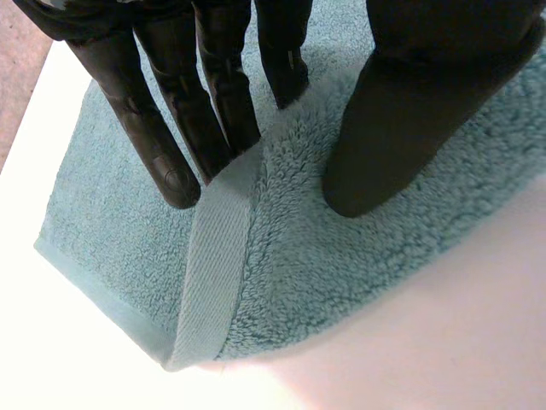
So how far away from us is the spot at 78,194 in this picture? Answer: I'd estimate 11.5 in.
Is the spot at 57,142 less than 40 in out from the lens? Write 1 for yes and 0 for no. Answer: 1
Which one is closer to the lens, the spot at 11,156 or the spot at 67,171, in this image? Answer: The spot at 67,171 is closest.
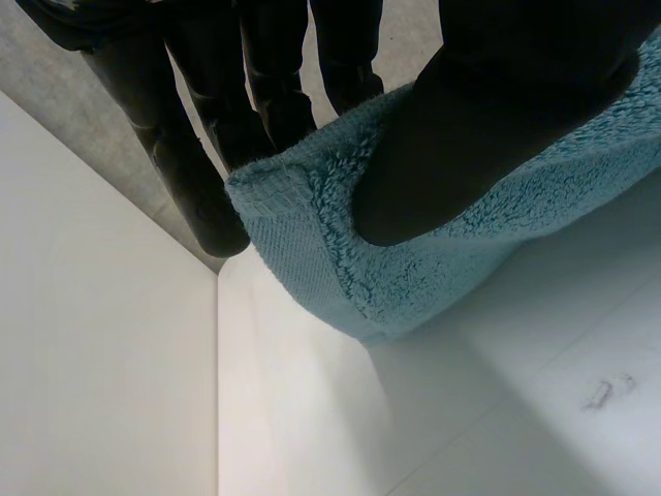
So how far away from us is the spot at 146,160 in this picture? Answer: I'd estimate 24.9 in.
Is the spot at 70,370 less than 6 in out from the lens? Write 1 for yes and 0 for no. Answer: 0
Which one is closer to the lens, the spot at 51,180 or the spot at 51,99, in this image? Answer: The spot at 51,180 is closest.
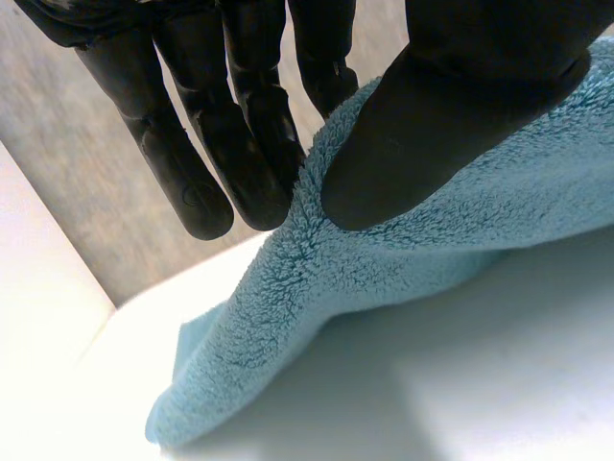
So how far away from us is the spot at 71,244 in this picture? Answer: I'd estimate 25.2 in.
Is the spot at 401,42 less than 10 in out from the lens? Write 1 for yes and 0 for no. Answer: 0
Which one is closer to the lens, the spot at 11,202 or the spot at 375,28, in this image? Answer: The spot at 11,202 is closest.
